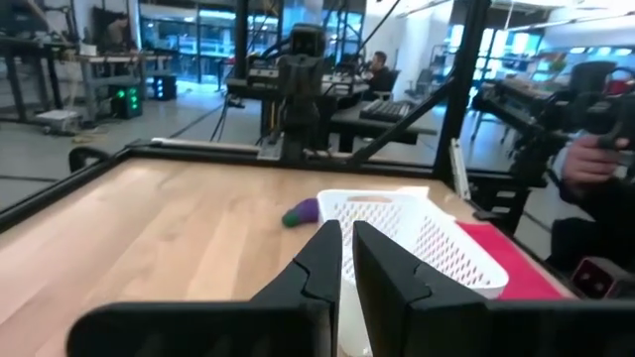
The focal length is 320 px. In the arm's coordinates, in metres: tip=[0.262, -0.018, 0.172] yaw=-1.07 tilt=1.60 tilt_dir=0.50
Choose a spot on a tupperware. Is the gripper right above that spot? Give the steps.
Tupperware: at (416, 233)
Going straight down, the gripper lands: below the picture
Error right in the picture ≈ 0.135 m
Error up in the picture ≈ 0.294 m
Picture right, in the arm's axes = (cos(yaw), sin(yaw)) = (cos(-1.07), sin(-1.07)) = (0.480, -0.877)
Picture up, in the arm's axes = (-sin(yaw), cos(yaw)) = (0.877, 0.480)
Move = error right × picture right + error up × picture up = 0.135 × (0.480, -0.877) + 0.294 × (0.877, 0.480) = (0.323, 0.023) m
New position = tip + move = (0.262, -0.018) + (0.323, 0.023) = (0.585, 0.005) m
Distance to move = √(0.323² + 0.023²) = 0.324 m
Lined up (within 0.02 m)? 0.324 ≥ 0.02, so no
